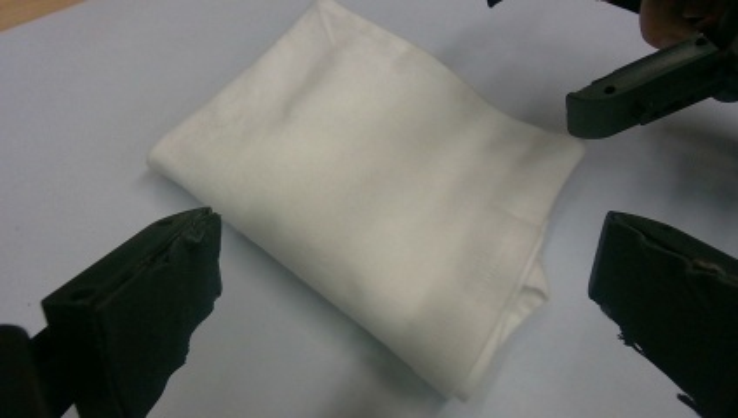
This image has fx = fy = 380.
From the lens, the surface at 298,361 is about 6 inches away.
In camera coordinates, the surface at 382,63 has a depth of 8 inches.
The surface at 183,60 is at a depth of 10 inches.
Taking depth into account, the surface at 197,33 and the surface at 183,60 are 1 inch apart.
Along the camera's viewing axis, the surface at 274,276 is 7 inches out.
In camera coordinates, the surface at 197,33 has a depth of 10 inches.
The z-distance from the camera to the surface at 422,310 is 6 inches.
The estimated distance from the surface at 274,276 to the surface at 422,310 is 3 inches.
